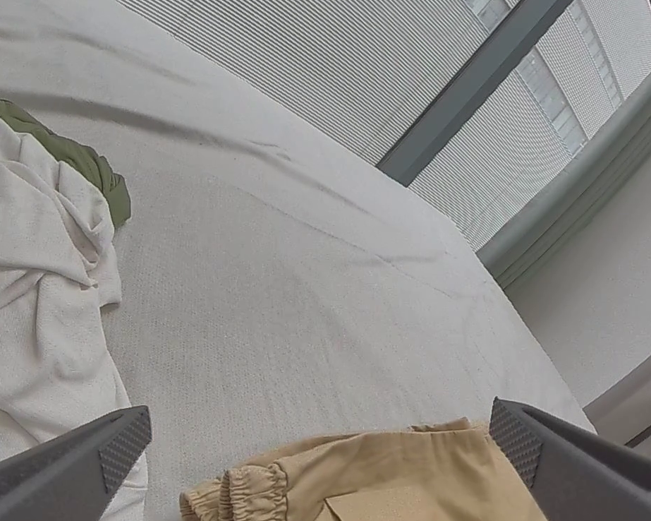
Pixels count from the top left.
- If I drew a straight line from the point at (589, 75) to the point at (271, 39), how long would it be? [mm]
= 1398
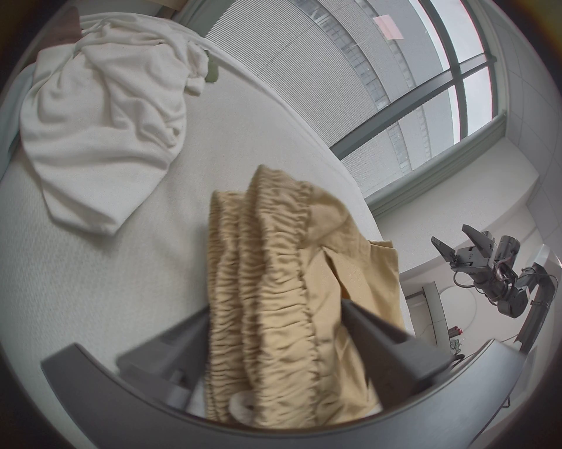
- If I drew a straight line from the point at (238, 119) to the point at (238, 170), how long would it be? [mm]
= 110
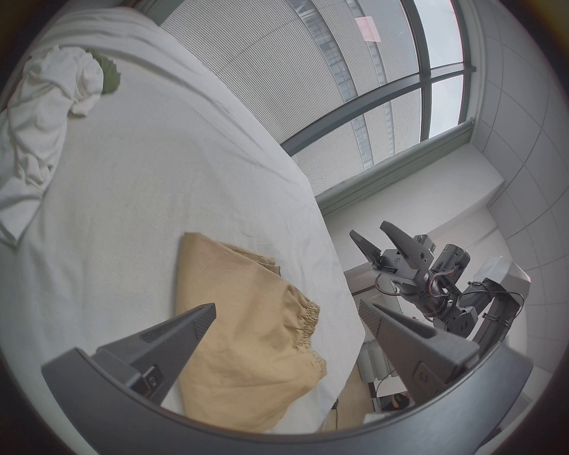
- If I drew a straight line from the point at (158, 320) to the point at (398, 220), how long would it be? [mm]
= 2054
